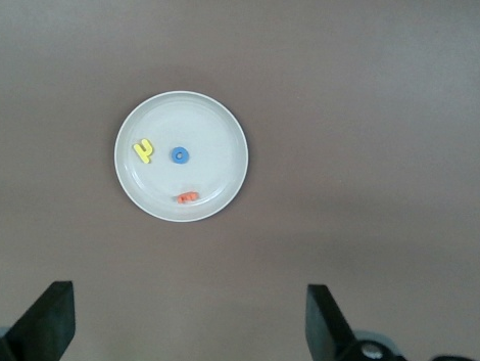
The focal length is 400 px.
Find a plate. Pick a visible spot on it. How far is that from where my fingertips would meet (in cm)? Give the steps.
Where the fingertips would meet: at (194, 293), depth ≈ 16.4 cm
Plate: at (182, 156), depth ≈ 60.5 cm
Forward = object depth - fingertip depth = 60.5 - 16.4 = 44.1 cm
Right of the fingertips ≈ -4.7 cm
Down from the fingertips ≈ -4.7 cm
Total distance = √(forward² + right² + down²) = √(44.1² + (-4.7)² + (-4.7)²) = 44.6 cm
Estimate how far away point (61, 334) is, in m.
0.138
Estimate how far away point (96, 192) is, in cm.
62.2
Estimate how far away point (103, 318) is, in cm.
66.0
